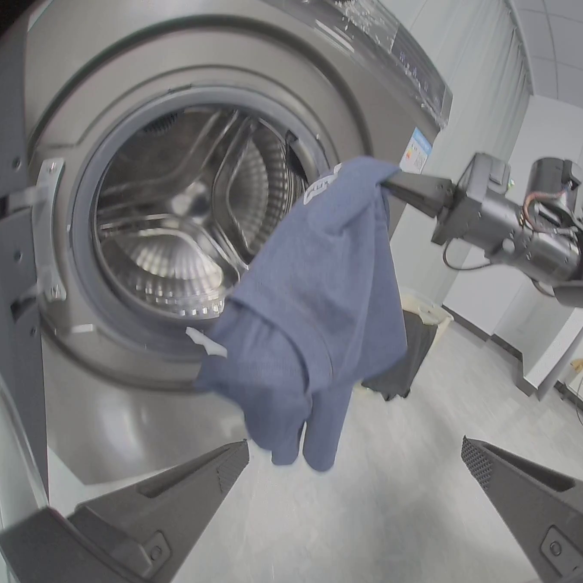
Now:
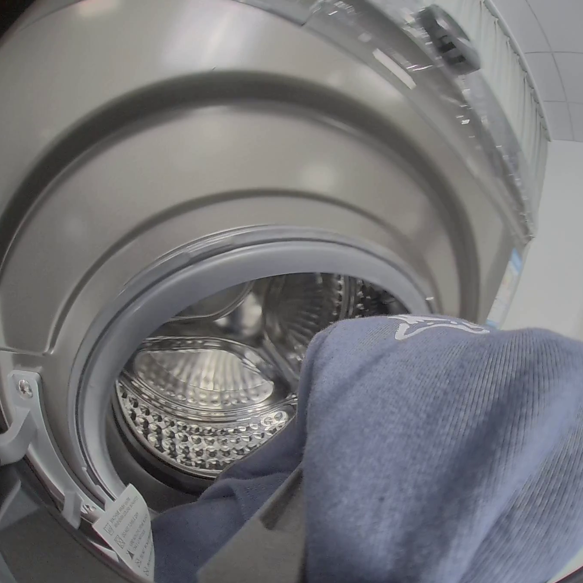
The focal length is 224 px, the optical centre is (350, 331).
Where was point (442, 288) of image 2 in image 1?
[334, 138]
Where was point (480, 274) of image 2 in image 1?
[373, 136]
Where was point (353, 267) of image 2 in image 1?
[252, 105]
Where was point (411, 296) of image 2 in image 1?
[300, 133]
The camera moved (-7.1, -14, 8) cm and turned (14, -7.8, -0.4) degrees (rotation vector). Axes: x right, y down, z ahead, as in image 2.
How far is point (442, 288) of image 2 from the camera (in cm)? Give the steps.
In image 1: (334, 138)
Lens distortion: too large to triangulate
Depth ≈ 20.1 cm
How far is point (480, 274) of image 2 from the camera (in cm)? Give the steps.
In image 1: (373, 136)
Lens distortion: too large to triangulate
Depth ≈ 22.0 cm
